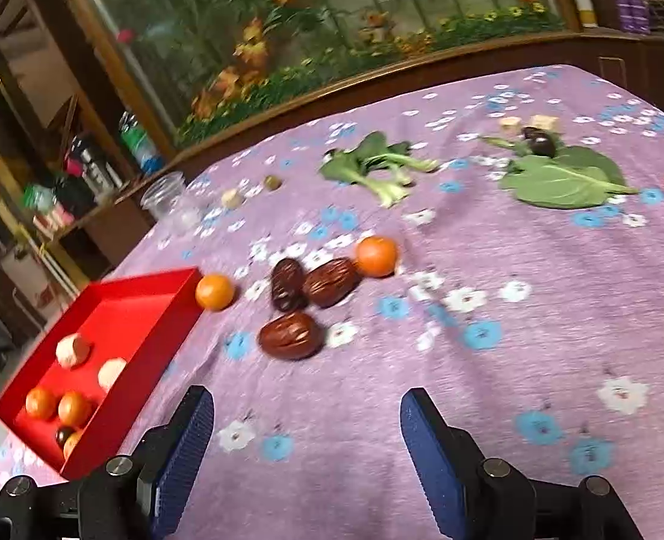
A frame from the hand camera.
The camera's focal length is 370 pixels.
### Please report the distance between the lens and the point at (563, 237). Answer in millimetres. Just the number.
234

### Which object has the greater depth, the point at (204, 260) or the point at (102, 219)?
point at (102, 219)

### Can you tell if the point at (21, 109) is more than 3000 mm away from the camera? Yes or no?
No

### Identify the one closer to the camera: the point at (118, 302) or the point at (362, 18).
point at (118, 302)

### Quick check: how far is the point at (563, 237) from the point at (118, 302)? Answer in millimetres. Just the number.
497

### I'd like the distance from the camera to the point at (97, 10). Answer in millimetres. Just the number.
1087

